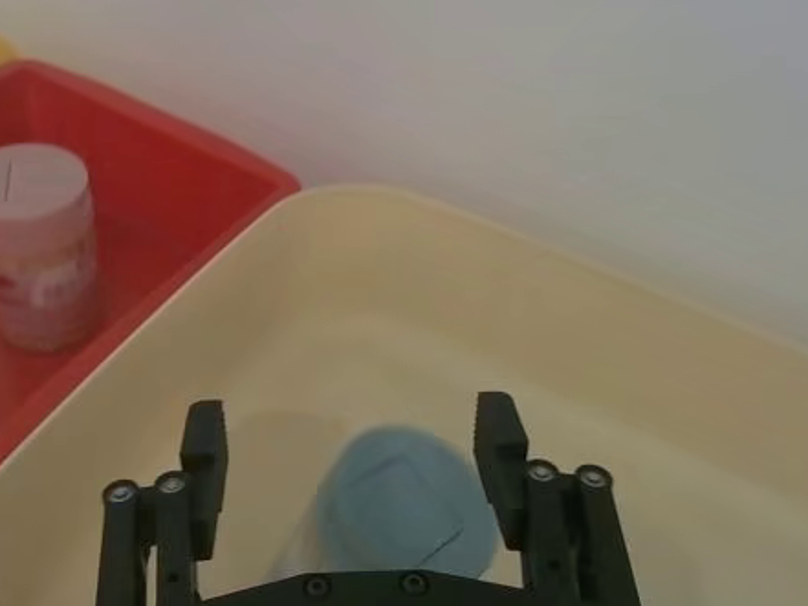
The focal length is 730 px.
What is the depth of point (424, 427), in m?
0.327
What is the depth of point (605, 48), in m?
0.318
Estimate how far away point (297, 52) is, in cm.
39.6
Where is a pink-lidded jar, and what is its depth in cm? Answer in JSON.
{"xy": [26, 200], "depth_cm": 28.0}
